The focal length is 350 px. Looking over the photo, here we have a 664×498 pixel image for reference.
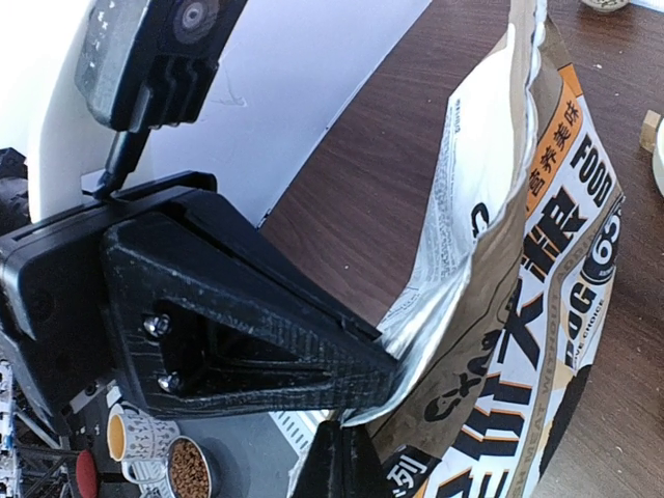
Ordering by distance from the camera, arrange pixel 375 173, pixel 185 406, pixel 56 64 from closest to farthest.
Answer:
pixel 56 64 → pixel 185 406 → pixel 375 173

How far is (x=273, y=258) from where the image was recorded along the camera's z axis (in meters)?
0.10

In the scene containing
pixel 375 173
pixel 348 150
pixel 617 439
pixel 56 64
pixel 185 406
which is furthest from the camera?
pixel 348 150

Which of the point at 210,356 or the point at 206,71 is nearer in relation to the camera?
the point at 206,71

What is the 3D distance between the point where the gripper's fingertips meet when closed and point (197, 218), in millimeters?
75

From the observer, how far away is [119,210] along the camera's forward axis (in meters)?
0.08

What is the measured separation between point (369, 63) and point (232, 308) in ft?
2.08

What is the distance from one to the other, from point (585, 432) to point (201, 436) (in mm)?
563

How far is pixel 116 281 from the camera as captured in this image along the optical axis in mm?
71

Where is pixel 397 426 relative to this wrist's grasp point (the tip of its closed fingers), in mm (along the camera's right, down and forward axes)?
(16, -1, 2)

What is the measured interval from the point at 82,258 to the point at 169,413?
0.05 metres

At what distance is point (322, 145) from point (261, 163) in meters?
0.11

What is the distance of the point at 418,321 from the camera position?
0.09 m

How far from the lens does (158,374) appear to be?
0.08m

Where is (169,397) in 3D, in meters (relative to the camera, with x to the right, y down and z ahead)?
(-0.048, 0.044, 0.087)

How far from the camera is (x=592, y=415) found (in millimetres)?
244

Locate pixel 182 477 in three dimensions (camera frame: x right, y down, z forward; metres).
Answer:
(-0.254, 0.377, 0.451)

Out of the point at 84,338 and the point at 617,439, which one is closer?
the point at 84,338

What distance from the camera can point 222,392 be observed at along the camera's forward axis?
9.2 cm

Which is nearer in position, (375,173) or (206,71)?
(206,71)

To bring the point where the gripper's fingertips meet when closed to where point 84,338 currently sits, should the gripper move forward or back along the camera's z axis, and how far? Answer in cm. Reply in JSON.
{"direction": "back", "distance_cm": 1.8}

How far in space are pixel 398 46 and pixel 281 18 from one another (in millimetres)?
221

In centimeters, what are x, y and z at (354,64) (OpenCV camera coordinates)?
(3.1, -33.1, 58.4)

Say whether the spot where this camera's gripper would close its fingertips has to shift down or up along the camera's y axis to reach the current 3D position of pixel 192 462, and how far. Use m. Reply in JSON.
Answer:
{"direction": "down", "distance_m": 0.289}

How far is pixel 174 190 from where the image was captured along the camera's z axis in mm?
109

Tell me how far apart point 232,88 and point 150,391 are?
528 millimetres

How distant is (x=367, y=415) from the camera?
8.6cm
